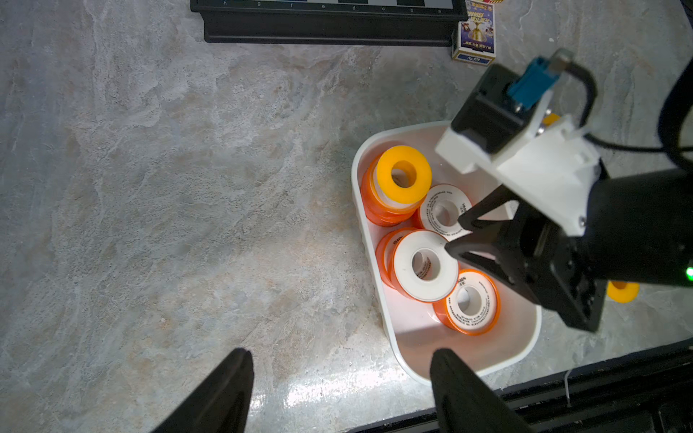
fingertip-to-yellow roll at (x=402, y=158) distance: 19.8 cm
side shift to align with the sealing tape at (x=467, y=311): 14.8 cm to the right
the sealing tape at (x=467, y=311) forward offset from fingertips along the gripper's pointing direction: 14.7 cm
left/right shift for the white storage box at (x=417, y=334): 8.8 cm to the right
forward gap from fingertips along the gripper's pointing direction to the white storage box at (x=417, y=334): 13.7 cm
